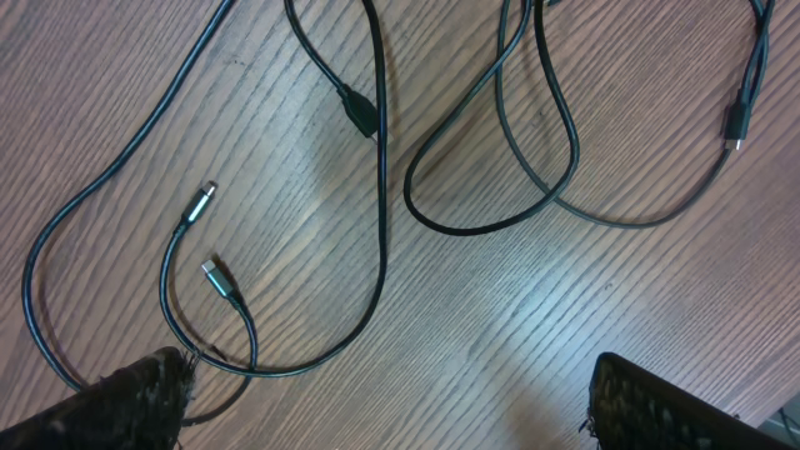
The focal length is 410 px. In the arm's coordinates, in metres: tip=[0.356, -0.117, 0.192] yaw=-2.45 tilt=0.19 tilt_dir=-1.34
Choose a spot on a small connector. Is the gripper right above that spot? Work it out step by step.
Small connector: pixel (201, 199)
Going straight down, the gripper lands at: (374, 200)
Offset right in the picture: about -0.117 m
Offset up in the picture: about 0.003 m
Picture right, in the arm's axes = (cos(yaw), sin(yaw)) = (cos(-2.45), sin(-2.45)) = (-0.770, -0.638)
Picture up, in the arm's axes = (-sin(yaw), cos(yaw)) = (0.638, -0.770)
Move = offset right * picture right + offset up * picture up = -0.117 * (-0.770, -0.638) + 0.003 * (0.638, -0.770) = (0.092, 0.072) m
New position = tip + move = (0.356, -0.117) + (0.092, 0.072) = (0.448, -0.045) m
Distance to move = sqrt(0.092^2 + 0.072^2) = 0.117 m
Lined up (within 0.02 m)? 0.117 >= 0.02, so no
